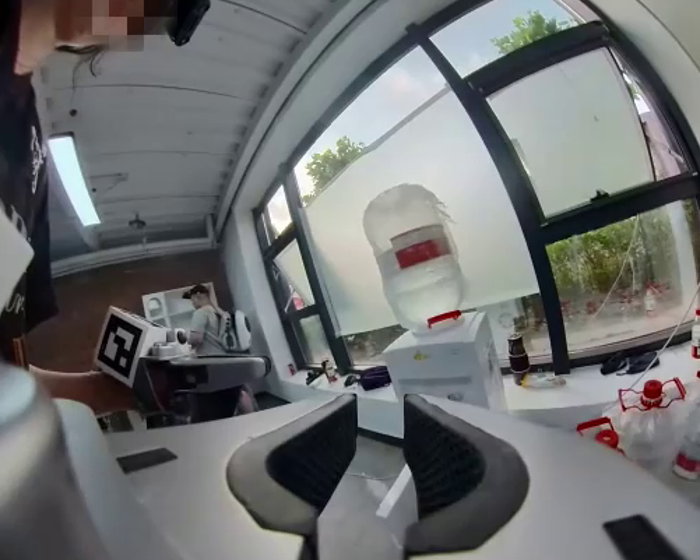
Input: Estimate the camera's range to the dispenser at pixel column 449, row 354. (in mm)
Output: 510 mm.
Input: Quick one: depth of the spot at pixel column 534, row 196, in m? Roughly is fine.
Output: 0.70 m.
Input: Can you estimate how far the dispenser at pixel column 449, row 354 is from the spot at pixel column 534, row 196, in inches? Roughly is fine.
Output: 32 in.
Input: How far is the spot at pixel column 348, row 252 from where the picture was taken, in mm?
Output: 1710 mm.
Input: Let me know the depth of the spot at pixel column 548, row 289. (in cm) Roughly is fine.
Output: 69 cm.
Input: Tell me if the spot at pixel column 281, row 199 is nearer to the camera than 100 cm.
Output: Nope.
